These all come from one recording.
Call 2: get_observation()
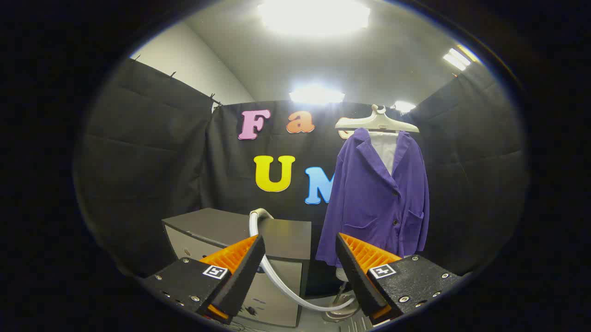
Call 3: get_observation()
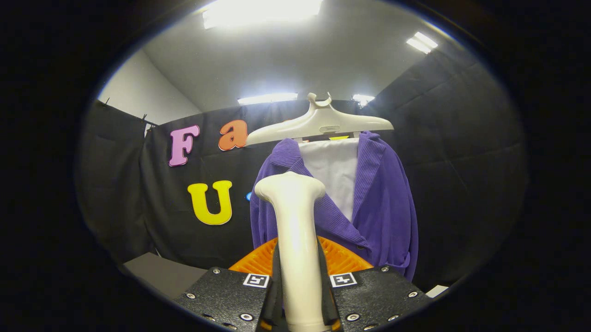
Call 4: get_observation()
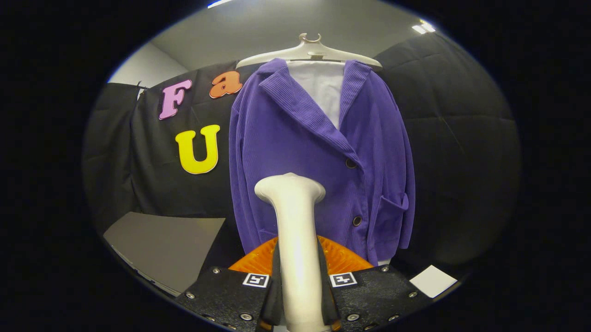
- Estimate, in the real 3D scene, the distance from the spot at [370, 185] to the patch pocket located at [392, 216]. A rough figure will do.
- 10 cm
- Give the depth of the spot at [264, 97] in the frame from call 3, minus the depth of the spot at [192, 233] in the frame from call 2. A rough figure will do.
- 228 cm
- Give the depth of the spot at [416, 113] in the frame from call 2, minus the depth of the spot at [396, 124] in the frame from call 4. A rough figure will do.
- 66 cm
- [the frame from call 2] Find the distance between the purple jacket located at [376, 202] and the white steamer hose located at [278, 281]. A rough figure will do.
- 42 cm
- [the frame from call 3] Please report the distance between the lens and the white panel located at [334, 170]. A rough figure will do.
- 30 cm
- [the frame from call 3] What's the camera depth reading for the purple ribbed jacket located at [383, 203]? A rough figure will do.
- 27 cm
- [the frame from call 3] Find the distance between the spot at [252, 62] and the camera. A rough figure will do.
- 160 cm
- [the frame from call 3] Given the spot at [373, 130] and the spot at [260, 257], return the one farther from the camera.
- the spot at [373, 130]
